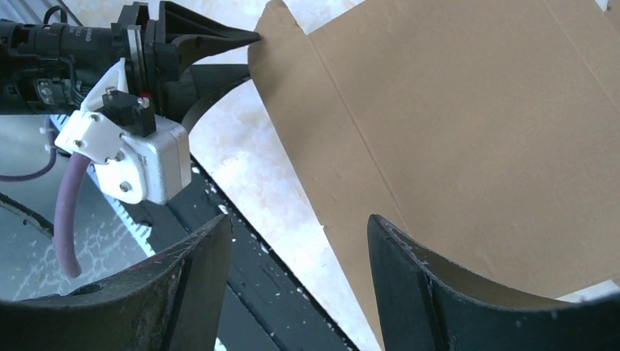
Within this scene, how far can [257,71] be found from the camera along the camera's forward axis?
0.30 m

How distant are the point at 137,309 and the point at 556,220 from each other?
259mm

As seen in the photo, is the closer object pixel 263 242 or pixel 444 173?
pixel 444 173

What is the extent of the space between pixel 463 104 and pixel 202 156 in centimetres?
29.3

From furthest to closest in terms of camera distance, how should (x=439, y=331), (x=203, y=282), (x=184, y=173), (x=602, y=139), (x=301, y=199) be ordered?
(x=301, y=199) > (x=602, y=139) > (x=184, y=173) > (x=203, y=282) > (x=439, y=331)

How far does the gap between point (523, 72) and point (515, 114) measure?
0.098 feet

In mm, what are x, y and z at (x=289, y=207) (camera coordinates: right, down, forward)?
(-22, 34, 377)

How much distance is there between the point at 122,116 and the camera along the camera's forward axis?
6.48 inches

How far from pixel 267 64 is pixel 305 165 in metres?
0.09

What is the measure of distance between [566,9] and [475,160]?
12.3 centimetres

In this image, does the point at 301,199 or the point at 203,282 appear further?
the point at 301,199

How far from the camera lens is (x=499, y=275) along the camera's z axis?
0.781 ft

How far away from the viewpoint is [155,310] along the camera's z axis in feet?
0.23

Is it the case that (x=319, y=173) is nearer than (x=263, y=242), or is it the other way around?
(x=319, y=173)

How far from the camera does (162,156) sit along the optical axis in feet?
0.57

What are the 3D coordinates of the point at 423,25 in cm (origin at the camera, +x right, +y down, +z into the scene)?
(8.5, -11.2, 26.1)

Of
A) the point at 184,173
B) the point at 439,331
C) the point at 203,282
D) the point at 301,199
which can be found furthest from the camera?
the point at 301,199

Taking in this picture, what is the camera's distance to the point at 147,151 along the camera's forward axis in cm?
17.2

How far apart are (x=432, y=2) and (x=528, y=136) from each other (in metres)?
0.12

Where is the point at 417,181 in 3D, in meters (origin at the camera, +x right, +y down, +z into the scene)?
(0.078, 0.004, 0.255)

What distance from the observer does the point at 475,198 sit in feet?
0.80

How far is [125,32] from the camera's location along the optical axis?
19.7 cm

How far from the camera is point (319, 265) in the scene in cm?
36.4
